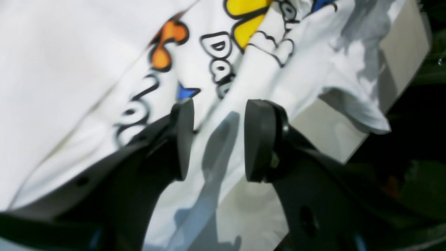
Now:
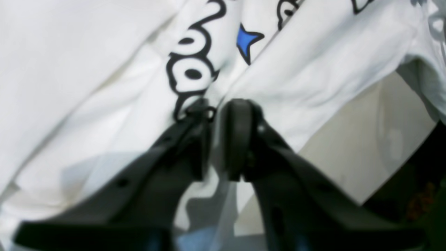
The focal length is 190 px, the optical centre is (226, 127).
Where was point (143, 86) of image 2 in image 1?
[101, 149]
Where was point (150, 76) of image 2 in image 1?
[107, 140]
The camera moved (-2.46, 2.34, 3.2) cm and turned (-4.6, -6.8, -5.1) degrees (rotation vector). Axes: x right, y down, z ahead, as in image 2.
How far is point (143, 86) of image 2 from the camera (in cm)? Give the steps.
Match in image 1: (101, 149)
Lens distortion: small
Without the rotation = (101, 149) rotated by (4.6, 6.8, 5.1) degrees = (131, 123)
Parallax in y = 123 - 86 = 37 px
Pixels from centre = 123 - 127 = -4 px
Depth = (focal length * move down - pixels from centre * move ahead) / parallax = (190 * 2.34 - (-4) * 3.2) / 37 = (444.6 - (-12.8)) / 37 = 457.4 / 37 = 12.4 cm
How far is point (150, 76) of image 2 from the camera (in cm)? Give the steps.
Match in image 1: (107, 140)
Lens distortion: small
Without the rotation = (107, 140) rotated by (4.6, 6.8, 5.1) degrees = (136, 115)
Parallax in y = 115 - 76 = 39 px
Pixels from centre = 115 - 127 = -12 px
Depth = (focal length * move down - pixels from centre * move ahead) / parallax = (190 * 2.34 - (-12) * 3.2) / 39 = (444.6 - (-38.4)) / 39 = 483 / 39 = 12.4 cm
